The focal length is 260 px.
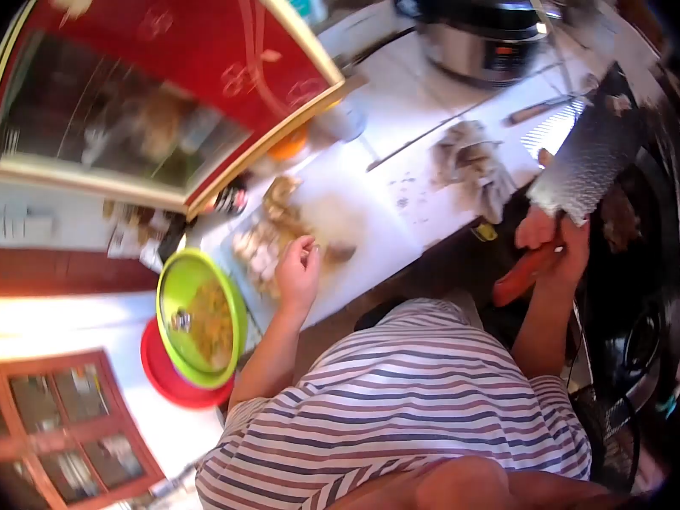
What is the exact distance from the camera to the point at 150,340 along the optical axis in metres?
1.297

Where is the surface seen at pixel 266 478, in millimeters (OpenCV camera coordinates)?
(-58, 181, 147)

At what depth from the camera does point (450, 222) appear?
1.516 ft

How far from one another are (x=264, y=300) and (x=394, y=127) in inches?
19.83

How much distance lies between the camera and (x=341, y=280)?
51.8 centimetres

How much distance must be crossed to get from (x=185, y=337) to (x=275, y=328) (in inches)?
18.59

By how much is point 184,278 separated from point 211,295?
10.3 centimetres

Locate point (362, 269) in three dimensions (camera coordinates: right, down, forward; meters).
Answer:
(0.045, 0.029, 0.508)

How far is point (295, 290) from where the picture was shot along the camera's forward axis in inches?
15.51

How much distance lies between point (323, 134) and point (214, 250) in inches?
17.09

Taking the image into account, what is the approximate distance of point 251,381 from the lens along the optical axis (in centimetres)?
36.2

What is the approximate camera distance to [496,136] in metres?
0.419

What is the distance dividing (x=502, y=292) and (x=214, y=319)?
650mm

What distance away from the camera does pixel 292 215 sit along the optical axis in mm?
526

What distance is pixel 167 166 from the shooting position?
0.597 m

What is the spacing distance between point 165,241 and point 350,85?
67.4 cm

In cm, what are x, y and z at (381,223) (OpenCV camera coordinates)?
(8.1, -6.2, 50.4)

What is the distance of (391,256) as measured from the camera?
0.495m
